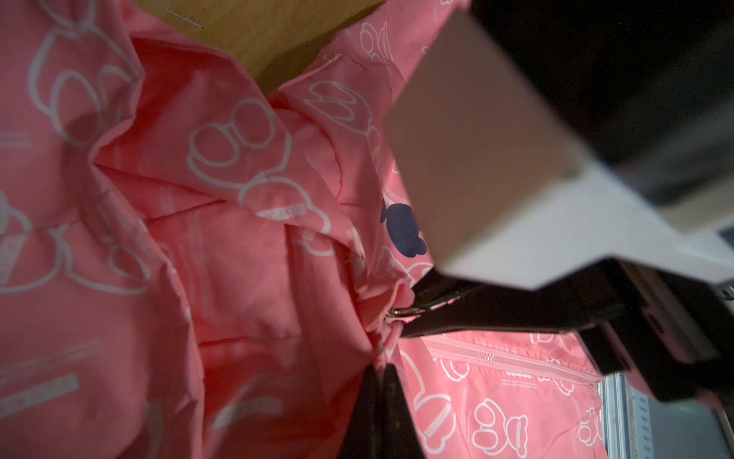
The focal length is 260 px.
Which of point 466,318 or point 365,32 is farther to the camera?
point 365,32

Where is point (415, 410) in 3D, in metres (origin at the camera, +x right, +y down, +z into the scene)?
(0.029, 0.108, 0.163)

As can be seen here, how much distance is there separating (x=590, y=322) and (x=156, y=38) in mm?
240

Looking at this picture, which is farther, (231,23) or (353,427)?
(231,23)

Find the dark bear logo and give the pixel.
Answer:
(400, 231)

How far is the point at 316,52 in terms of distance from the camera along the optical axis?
240 millimetres

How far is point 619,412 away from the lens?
337mm

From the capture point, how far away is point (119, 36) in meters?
0.13

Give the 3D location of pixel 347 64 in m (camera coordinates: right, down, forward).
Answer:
(-0.019, -0.131, 0.218)

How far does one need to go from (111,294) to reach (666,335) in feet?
0.66

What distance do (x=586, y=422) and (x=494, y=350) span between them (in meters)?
0.18

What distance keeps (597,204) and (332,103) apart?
7.07 inches

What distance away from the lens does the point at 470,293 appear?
0.403 ft

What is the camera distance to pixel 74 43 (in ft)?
0.40

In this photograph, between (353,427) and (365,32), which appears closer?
(353,427)

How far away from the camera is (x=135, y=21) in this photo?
0.463ft

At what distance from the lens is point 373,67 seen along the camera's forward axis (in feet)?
0.78

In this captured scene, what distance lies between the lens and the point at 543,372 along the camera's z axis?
0.28m
